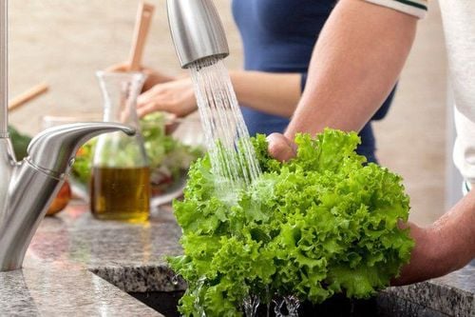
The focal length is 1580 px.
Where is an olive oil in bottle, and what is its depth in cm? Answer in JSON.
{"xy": [121, 155], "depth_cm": 259.1}
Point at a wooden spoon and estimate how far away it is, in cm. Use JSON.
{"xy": [28, 96], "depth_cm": 301.0}
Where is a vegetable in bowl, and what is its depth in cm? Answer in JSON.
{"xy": [156, 150], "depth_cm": 280.2}
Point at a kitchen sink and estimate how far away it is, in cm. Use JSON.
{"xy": [309, 308], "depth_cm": 198.9}
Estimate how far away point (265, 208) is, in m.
1.77
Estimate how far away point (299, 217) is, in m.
1.75
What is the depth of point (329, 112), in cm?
212.0
